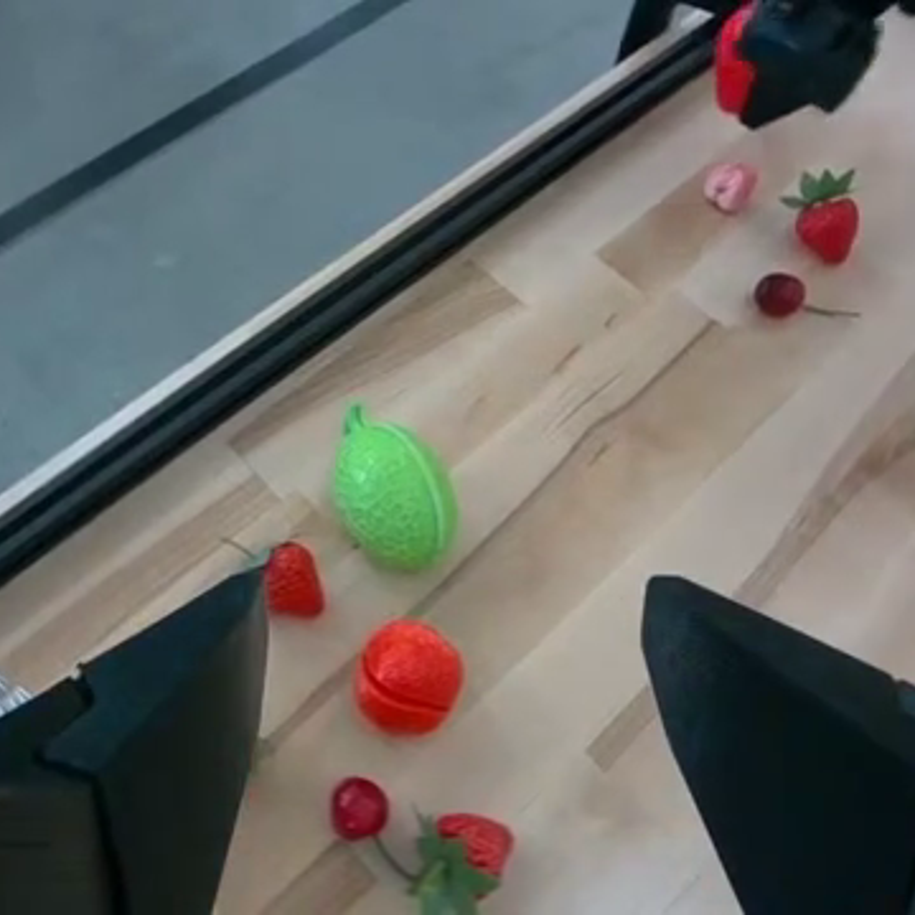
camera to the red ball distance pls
About 32 centimeters.
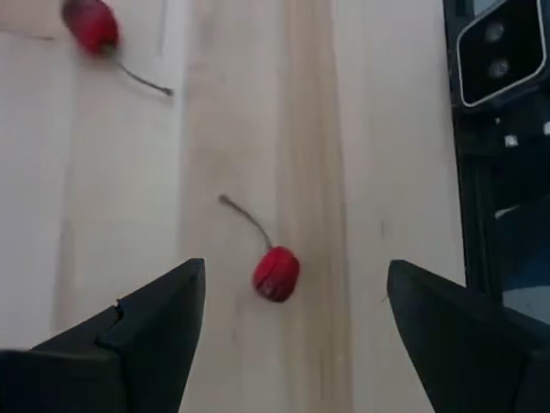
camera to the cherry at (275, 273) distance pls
About 15 centimeters.
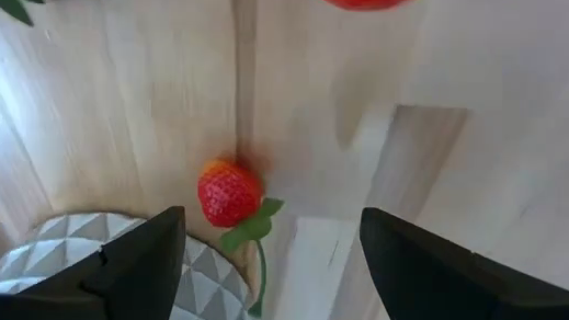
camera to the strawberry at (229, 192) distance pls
About 12 centimeters.
